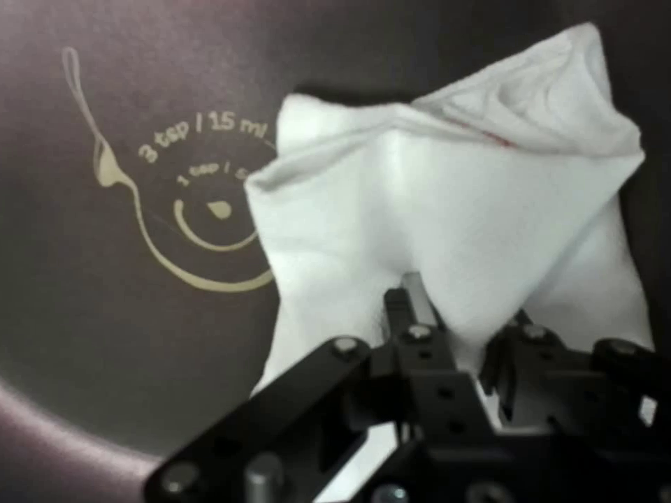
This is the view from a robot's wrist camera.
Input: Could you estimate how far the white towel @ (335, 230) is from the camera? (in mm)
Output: Its depth is about 159 millimeters.
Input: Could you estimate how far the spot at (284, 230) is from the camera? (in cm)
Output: The spot at (284, 230) sits about 16.0 centimeters away.
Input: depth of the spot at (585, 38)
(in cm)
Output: The camera is 14.2 centimeters from the spot at (585, 38).
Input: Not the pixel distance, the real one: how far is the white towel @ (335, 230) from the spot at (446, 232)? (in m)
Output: 0.034 meters
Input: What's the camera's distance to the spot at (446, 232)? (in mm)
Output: It's 149 millimeters away.
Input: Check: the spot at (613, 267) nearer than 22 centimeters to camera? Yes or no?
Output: Yes.
